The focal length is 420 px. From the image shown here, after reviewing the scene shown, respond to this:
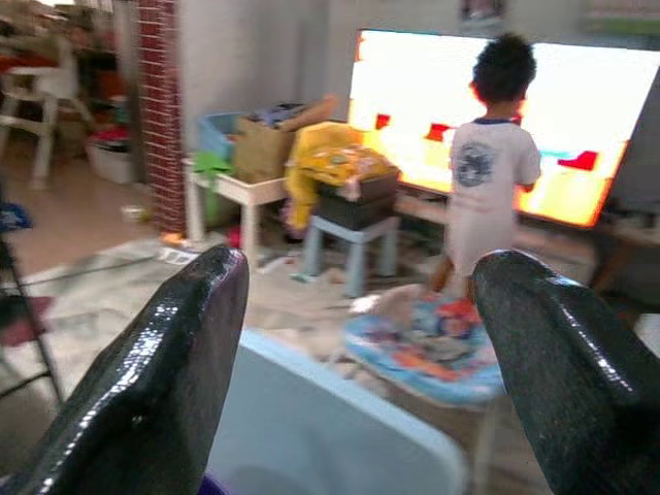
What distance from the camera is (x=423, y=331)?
4.075ft

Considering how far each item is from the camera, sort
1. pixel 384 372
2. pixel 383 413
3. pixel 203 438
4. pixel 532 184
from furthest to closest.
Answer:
pixel 532 184
pixel 384 372
pixel 383 413
pixel 203 438

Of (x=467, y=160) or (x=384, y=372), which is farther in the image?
(x=467, y=160)

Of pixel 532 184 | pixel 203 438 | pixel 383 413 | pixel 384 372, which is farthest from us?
pixel 532 184

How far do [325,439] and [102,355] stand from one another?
372 mm

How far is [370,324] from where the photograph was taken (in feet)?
3.40

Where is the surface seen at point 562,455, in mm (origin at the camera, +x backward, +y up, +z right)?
(-67, -35, 38)

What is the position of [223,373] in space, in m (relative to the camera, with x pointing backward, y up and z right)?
(-0.082, -0.026, -0.021)

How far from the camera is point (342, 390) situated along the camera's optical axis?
385mm

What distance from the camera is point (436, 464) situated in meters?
0.34

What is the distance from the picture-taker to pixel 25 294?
902 mm

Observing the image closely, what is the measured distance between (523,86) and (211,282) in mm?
1207

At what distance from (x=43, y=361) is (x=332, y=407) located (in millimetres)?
851

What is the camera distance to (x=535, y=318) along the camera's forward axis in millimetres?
76

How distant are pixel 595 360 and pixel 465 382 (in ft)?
3.03

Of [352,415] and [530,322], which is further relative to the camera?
[352,415]

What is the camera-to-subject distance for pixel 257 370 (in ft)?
1.40

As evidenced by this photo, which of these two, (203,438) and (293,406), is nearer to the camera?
(203,438)

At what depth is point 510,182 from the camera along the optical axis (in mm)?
1153

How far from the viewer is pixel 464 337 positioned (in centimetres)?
121.4

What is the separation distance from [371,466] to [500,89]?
101.9 centimetres

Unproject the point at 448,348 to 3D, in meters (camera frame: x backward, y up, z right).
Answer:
(-1.161, -0.297, 0.332)
